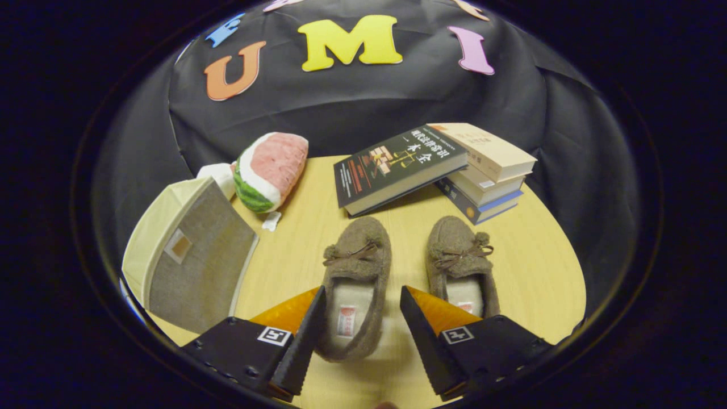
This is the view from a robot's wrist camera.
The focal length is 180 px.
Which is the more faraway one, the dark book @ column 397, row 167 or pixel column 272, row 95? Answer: pixel column 272, row 95
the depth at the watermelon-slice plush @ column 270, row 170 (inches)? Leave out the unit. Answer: 13.1
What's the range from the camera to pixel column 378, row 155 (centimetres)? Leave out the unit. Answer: 38.9
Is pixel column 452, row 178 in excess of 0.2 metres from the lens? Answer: Yes.
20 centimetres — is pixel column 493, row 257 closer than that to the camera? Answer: No.
